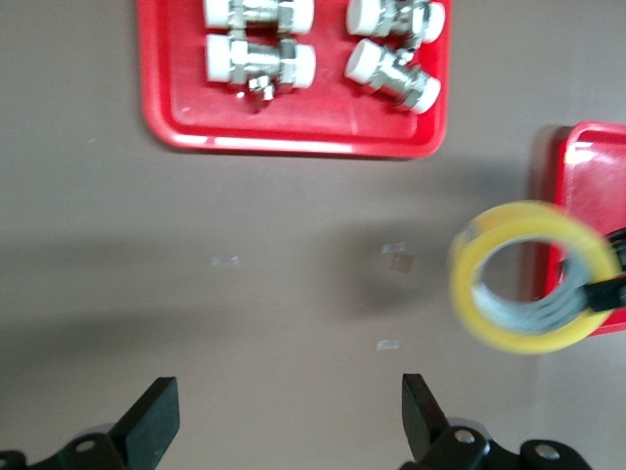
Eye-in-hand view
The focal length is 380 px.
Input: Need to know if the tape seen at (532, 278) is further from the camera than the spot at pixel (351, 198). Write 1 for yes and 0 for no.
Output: 1
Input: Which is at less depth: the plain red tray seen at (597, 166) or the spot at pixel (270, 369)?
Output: spot at pixel (270, 369)
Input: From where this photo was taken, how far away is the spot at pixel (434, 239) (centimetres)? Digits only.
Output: 51.3
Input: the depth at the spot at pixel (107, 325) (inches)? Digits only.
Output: 15.2
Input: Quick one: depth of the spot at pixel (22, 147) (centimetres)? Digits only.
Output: 34.1
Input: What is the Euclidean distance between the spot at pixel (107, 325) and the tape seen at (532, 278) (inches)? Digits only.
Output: 23.2
